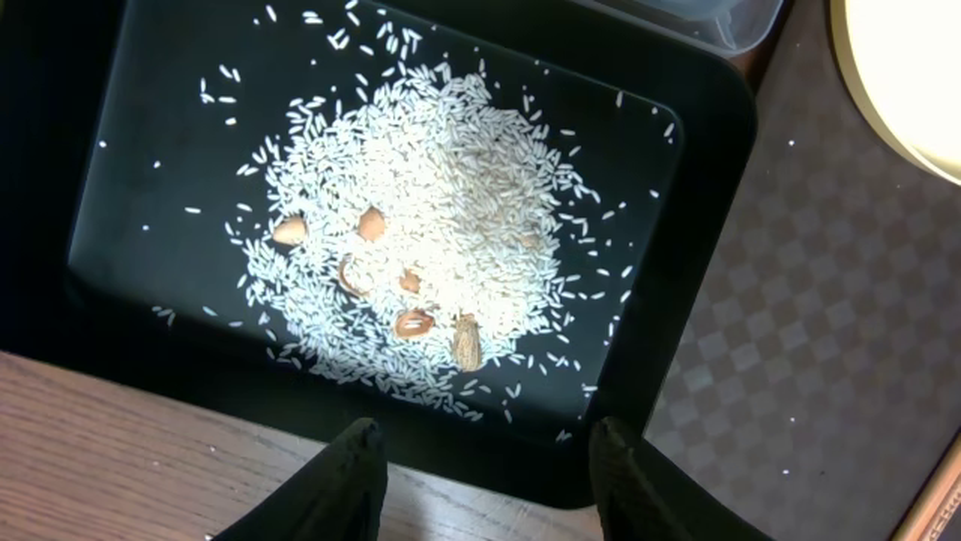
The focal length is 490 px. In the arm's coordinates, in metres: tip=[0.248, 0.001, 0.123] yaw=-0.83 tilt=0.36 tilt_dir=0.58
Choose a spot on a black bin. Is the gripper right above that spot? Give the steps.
Black bin: at (137, 90)
Going straight down, the gripper lands at: (465, 318)
Gap right in the picture ≈ -0.142 m
Gap up in the picture ≈ 0.098 m
Picture right, in the arm's axes = (cos(yaw), sin(yaw)) = (cos(-0.83), sin(-0.83)) = (0.675, -0.738)
Picture up, in the arm's axes = (-sin(yaw), cos(yaw)) = (0.738, 0.675)
Move = gap right × picture right + gap up × picture up = -0.142 × (0.675, -0.738) + 0.098 × (0.738, 0.675) = (-0.024, 0.171) m
New position = tip + move = (0.248, 0.001) + (-0.024, 0.171) = (0.224, 0.172) m
Distance to move = √((-0.024)² + 0.171²) = 0.173 m
Lined up (within 0.02 m)? 0.173 ≥ 0.02, so no
